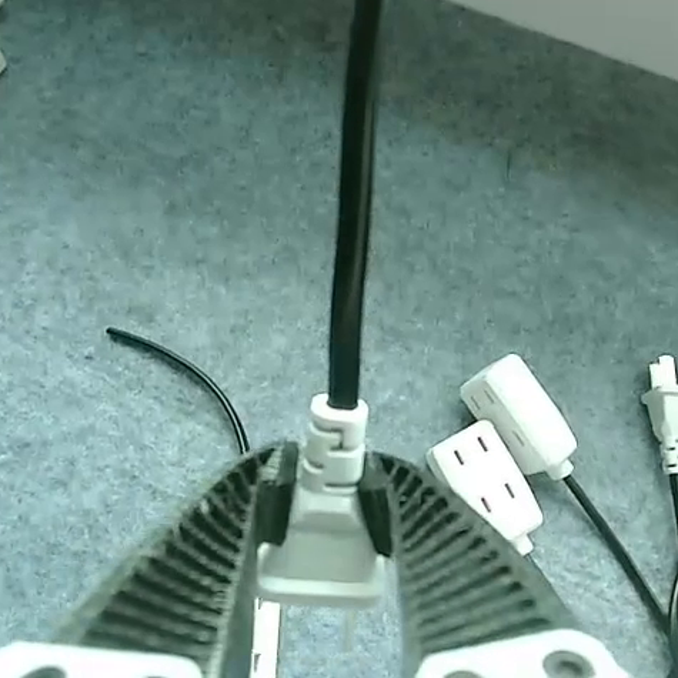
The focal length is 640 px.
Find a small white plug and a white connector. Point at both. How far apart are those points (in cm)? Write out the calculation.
Small white plug: at (663, 400), depth ≈ 29.1 cm
White connector: at (473, 460), depth ≈ 27.0 cm
Difference across the image ≈ 9.2 cm
Depth difference = 29.1 - 27.0 = 2.1 cm
Straight-line distance = sqrt(difference across the image^2 + depth difference^2) = sqrt(9.2^2 + 2.1^2) = 9.4 cm
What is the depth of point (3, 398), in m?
0.288
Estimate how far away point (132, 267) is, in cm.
31.8
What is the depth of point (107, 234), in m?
0.324
